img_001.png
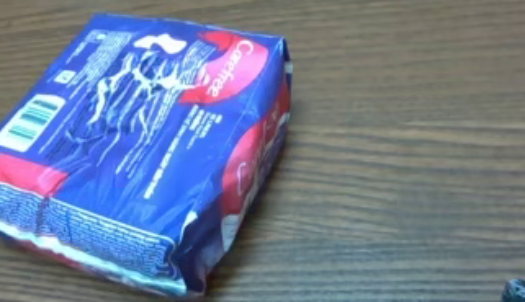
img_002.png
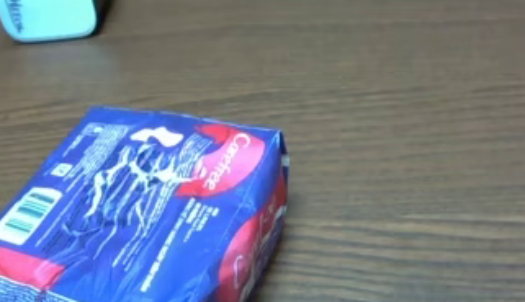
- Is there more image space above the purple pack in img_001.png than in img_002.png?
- No.
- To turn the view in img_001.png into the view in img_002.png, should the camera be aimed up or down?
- Up.
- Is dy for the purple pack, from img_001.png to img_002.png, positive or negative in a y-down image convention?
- Positive.
